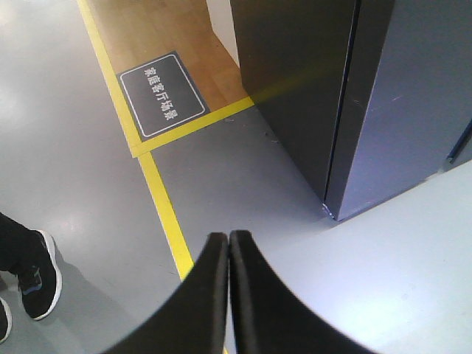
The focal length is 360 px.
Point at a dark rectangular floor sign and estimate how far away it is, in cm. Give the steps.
Position in the image: (162, 94)
Endpoints: (131, 107), (193, 81)
Size in pixels = √((193 - 131)² + (107 - 81)²) = 67 px
True size ≈ 28.1 cm
Distance = focal length × true size / size in pixels = 360 × 28.1 / 67 = 151.0 cm
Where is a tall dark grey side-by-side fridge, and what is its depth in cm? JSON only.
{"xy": [384, 95], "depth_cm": 65.2}
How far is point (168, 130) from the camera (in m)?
1.42
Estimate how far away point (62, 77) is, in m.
1.69
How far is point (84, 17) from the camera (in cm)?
188.7
